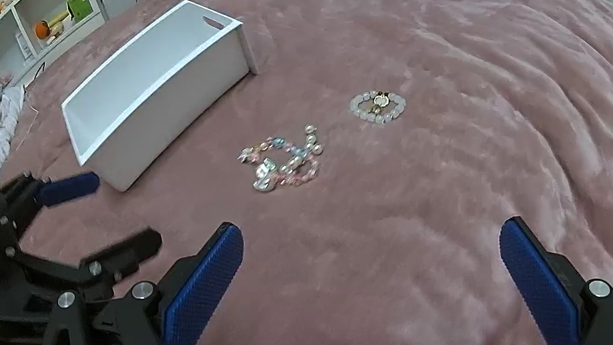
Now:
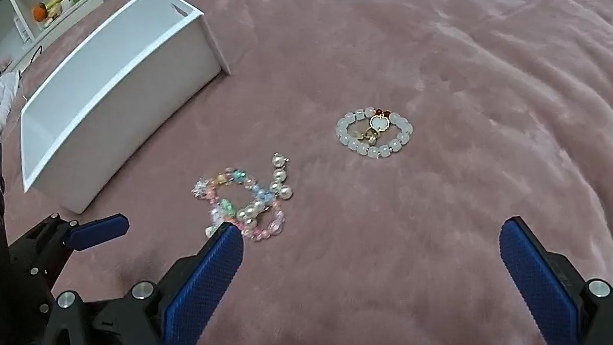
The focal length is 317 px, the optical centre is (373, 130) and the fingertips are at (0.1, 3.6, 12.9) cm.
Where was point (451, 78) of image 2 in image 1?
[431, 68]
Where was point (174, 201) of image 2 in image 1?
[222, 166]
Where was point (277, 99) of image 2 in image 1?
[301, 88]
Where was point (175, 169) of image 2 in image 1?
[221, 143]
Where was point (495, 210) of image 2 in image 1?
[469, 148]
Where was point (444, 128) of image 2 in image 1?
[428, 100]
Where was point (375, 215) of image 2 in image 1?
[386, 156]
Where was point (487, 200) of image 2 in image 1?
[463, 142]
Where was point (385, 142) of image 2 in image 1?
[386, 112]
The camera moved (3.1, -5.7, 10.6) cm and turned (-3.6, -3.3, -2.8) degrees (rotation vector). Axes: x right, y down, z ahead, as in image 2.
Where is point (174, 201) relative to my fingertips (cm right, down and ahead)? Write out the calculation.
In image 1: (222, 166)
Lens distortion: too large to triangulate
Depth by eye ≈ 26.3 cm
Right of the camera ≈ -19.6 cm
Down from the camera ≈ 6.9 cm
From the fingertips = (right, down, depth) - fingertips = (-19.6, 6.9, 26.3) - (0.1, 3.6, 12.9) = (-19.7, 3.3, 13.4) cm
Between the fingers? no
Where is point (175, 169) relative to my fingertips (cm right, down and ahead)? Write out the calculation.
In image 1: (221, 143)
Lens distortion: too large to triangulate
Depth by eye ≈ 28.4 cm
Right of the camera ≈ -20.8 cm
Down from the camera ≈ 4.1 cm
From the fingertips = (right, down, depth) - fingertips = (-20.8, 4.1, 28.4) - (0.1, 3.6, 12.9) = (-20.9, 0.5, 15.5) cm
Between the fingers? no
